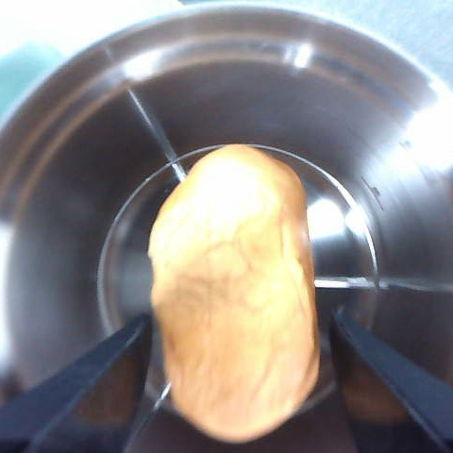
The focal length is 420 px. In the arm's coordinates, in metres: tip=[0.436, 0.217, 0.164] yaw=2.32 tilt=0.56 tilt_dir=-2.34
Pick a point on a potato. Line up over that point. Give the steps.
Potato: at (233, 297)
Spot straight below the gripper: (243, 327)
Offset right in the picture ≈ -0.003 m
Offset up in the picture ≈ 0.008 m
Picture right, in the arm's axes = (cos(yaw), sin(yaw)) = (cos(2.32), sin(2.32)) = (-0.681, 0.732)
Picture up, in the arm's axes = (-sin(yaw), cos(yaw)) = (-0.732, -0.681)
Move = offset right × picture right + offset up × picture up = -0.003 × (-0.681, 0.732) + 0.008 × (-0.732, -0.681) = (-0.004, -0.008) m
Goal = tip + move = (0.436, 0.217) + (-0.004, -0.008) = (0.432, 0.209) m
Distance to move = √((-0.004)² + (-0.008)²) = 0.009 m
Lined up before moving (within 0.02 m)? 0.009 < 0.02, so yes
